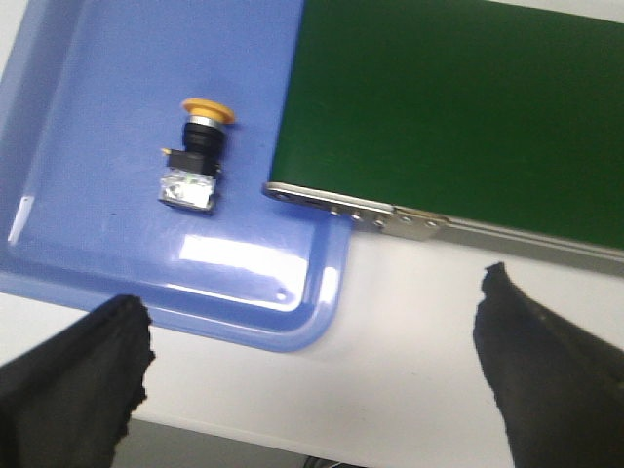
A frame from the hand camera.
The distance between the lens and point (206, 85) is 38 cm.
Point (557, 302) appears at a camera distance of 35 cm.
The range from the camera to point (157, 183) is 36 cm.
